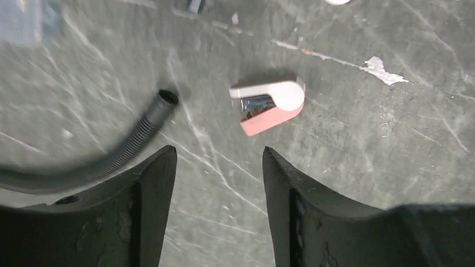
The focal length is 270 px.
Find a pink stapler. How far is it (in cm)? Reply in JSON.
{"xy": [273, 100], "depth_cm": 23.4}
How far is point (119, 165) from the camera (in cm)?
31.9
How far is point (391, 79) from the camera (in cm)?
22.2
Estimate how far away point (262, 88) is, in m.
0.23
